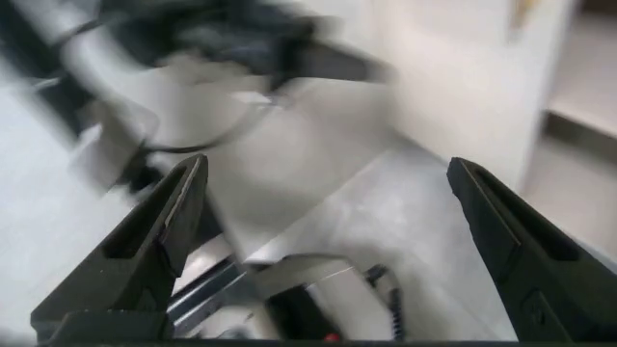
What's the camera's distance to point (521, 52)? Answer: It's about 41.8cm away.
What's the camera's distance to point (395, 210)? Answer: It's about 93.1cm away.
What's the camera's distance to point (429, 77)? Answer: It's about 62.1cm away.
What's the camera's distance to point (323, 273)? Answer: It's about 64.4cm away.
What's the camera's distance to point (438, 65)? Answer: It's about 57.4cm away.
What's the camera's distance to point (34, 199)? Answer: It's about 59.1cm away.
